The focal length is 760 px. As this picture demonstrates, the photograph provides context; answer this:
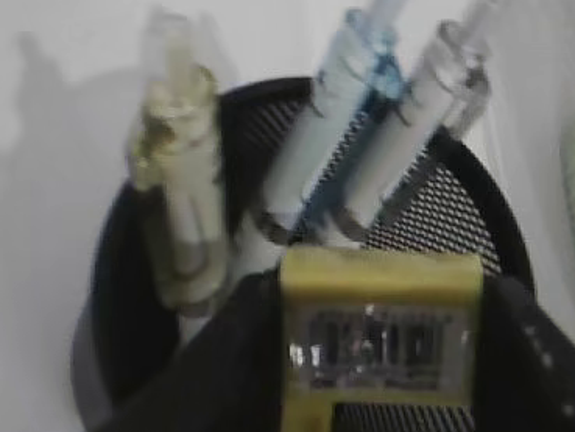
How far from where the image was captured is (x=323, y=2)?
0.27m

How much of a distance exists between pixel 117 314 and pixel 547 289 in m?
0.18

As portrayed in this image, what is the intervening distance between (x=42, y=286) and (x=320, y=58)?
0.372 ft

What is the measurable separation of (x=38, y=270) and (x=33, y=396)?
3.2cm

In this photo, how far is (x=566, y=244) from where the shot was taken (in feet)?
0.88

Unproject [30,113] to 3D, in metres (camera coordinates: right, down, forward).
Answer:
(-0.074, -0.030, 0.228)

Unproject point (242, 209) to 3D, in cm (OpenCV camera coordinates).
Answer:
(-0.9, -0.1, 14.9)

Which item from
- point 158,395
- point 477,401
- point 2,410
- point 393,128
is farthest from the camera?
point 2,410

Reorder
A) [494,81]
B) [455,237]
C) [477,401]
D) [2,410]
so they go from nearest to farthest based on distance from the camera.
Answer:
[477,401] → [455,237] → [2,410] → [494,81]

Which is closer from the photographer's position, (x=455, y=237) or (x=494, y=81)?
(x=455, y=237)

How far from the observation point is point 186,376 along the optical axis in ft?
0.30

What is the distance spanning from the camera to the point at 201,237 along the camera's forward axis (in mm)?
135

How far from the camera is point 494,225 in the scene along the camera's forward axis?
15.6 cm

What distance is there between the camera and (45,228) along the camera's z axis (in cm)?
22.2

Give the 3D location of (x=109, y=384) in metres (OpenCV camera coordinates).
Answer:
(-0.027, 0.026, 0.127)

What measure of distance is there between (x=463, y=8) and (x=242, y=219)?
17.4 cm

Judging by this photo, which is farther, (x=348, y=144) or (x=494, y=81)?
(x=494, y=81)

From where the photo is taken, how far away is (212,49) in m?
0.25

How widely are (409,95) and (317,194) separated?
0.093 ft

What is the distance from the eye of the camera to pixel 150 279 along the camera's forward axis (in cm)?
13.6

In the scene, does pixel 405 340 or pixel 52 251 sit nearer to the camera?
pixel 405 340

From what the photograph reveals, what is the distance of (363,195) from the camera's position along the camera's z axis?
14.7 centimetres

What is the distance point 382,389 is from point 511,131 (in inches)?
7.09
